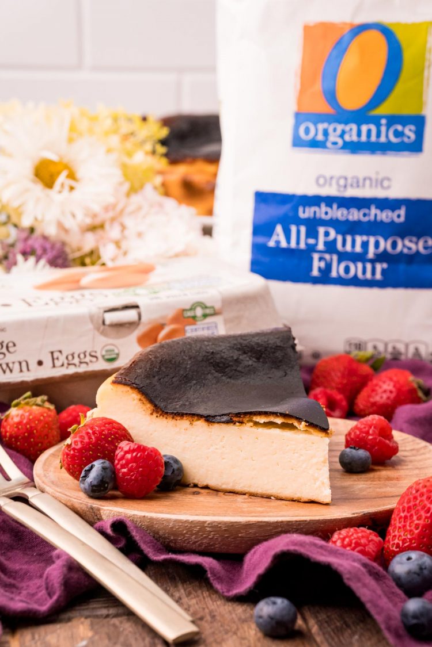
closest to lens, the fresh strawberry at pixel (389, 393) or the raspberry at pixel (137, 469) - The raspberry
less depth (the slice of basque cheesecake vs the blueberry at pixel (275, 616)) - The blueberry
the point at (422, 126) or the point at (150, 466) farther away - The point at (422, 126)
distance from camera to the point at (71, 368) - 55.5 centimeters
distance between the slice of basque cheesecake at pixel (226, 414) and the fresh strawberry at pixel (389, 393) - 13.6 centimeters
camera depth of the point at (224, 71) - 66.1 centimeters
